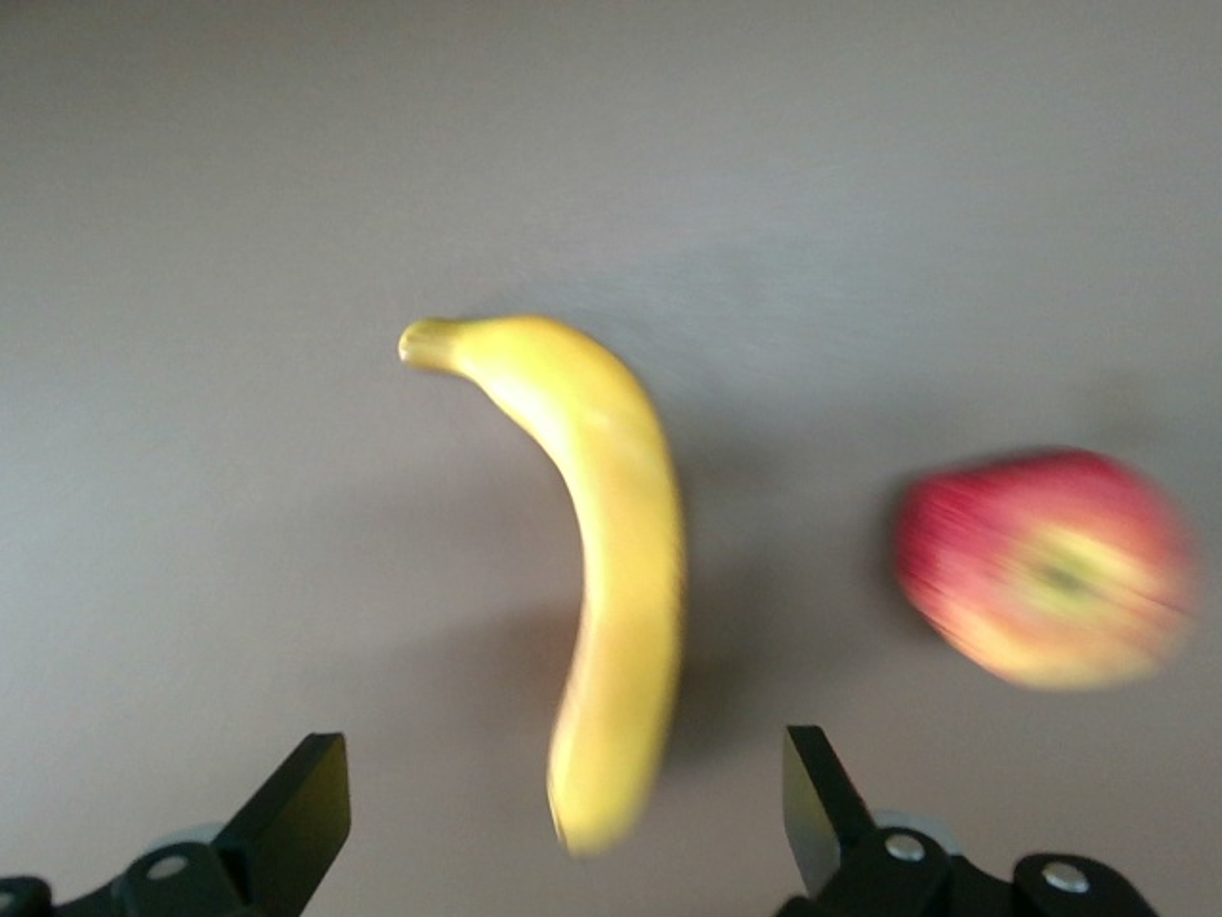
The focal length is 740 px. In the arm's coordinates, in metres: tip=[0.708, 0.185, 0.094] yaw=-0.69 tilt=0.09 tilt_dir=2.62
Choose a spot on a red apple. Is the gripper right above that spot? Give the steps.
Red apple: pixel (1045, 562)
Going straight down, the gripper lands at: (604, 640)
Gap right in the picture ≈ 0.121 m
Gap up in the picture ≈ 0.031 m
Picture right, in the arm's axes = (cos(yaw), sin(yaw)) = (cos(-0.69), sin(-0.69)) = (0.771, -0.637)
Picture up, in the arm's axes = (-sin(yaw), cos(yaw)) = (0.637, 0.771)
Move = gap right × picture right + gap up × picture up = 0.121 × (0.771, -0.637) + 0.031 × (0.637, 0.771) = (0.113, -0.053) m
Goal = tip + move = (0.708, 0.185) + (0.113, -0.053) = (0.821, 0.132) m
Distance to move = √(0.113² + (-0.053)²) = 0.125 m
Lined up (within 0.02 m)? 0.125 ≥ 0.02, so no
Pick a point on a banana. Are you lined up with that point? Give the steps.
Banana: pixel (562, 386)
Going straight down, the gripper lands at: (604, 640)
Gap right in the picture ≈ -0.013 m
Gap up in the picture ≈ 0.080 m
Picture right, in the arm's axes = (cos(yaw), sin(yaw)) = (cos(-0.69), sin(-0.69)) = (0.771, -0.637)
Picture up, in the arm's axes = (-sin(yaw), cos(yaw)) = (0.637, 0.771)
Move = gap right × picture right + gap up × picture up = -0.013 × (0.771, -0.637) + 0.080 × (0.637, 0.771) = (0.041, 0.070) m
Goal = tip + move = (0.708, 0.185) + (0.041, 0.070) = (0.749, 0.255) m
Distance to move = √(0.041² + 0.070²) = 0.081 m
Lined up (within 0.02 m)? 0.081 ≥ 0.02, so no
